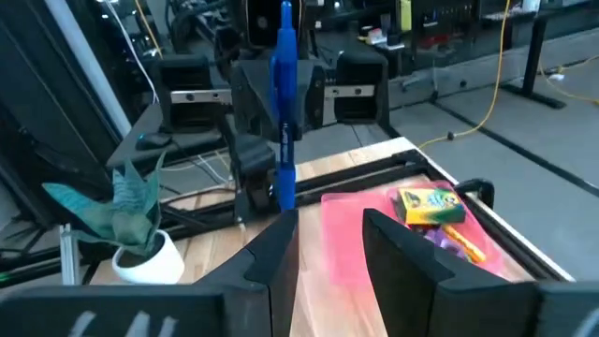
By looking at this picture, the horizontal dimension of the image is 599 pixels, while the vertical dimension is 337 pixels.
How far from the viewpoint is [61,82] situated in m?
2.538

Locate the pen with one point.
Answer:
(284, 111)

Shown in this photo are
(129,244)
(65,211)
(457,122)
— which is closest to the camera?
(129,244)

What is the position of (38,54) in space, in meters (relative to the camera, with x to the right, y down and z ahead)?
(-2.126, -0.907, 2.395)

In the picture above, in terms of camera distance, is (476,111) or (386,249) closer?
(386,249)

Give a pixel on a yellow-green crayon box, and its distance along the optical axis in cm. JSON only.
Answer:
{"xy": [430, 206], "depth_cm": 52.2}

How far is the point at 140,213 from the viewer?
46.3 cm

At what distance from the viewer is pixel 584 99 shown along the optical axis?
2636 millimetres

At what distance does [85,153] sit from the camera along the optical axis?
264.8 centimetres

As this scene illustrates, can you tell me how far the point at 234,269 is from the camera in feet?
0.208

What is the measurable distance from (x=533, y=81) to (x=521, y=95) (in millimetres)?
155

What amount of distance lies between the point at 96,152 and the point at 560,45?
537.9 cm

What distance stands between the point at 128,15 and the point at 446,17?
3.137 m

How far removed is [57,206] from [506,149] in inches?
100.99

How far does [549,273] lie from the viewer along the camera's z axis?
0.416 meters

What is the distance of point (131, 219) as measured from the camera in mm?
447

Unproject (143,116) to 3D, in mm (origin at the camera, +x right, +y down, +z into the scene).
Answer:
(-653, -211, 1219)

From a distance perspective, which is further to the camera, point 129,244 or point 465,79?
point 465,79

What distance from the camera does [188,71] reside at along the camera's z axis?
258 millimetres
